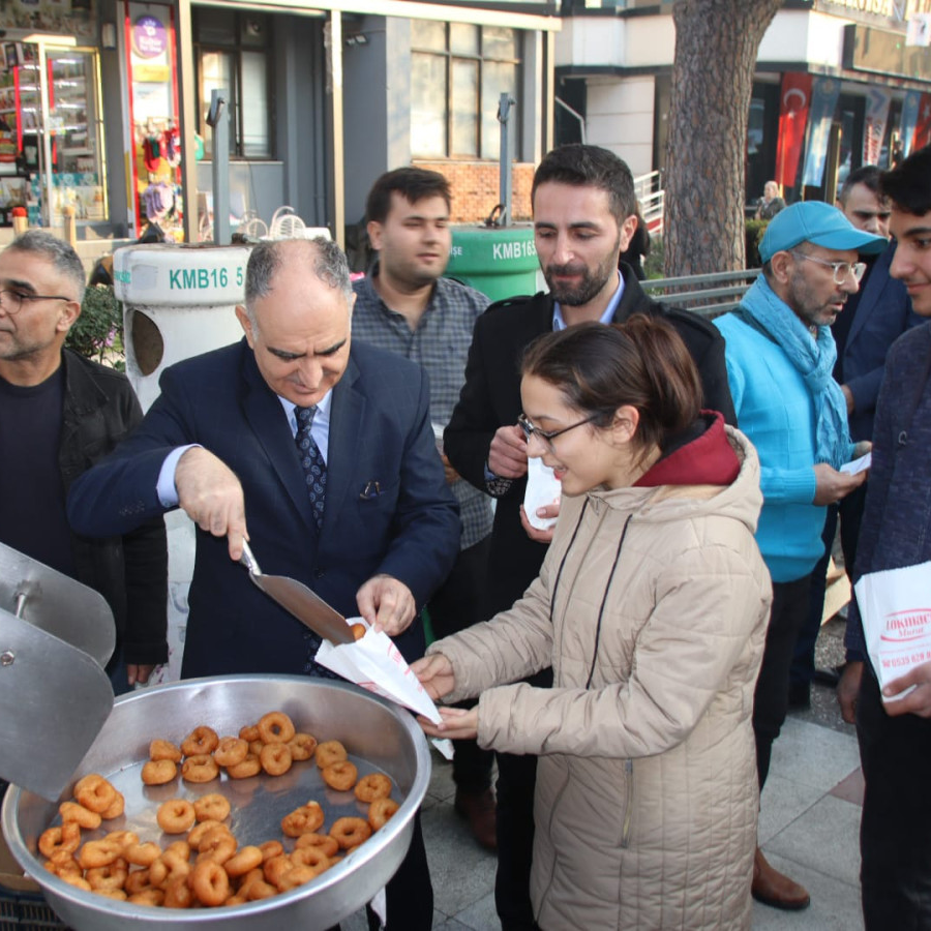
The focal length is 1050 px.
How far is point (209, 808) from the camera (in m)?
1.969
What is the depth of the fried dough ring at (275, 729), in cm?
214.8
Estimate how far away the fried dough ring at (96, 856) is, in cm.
179.7
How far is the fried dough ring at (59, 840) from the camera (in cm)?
184.9
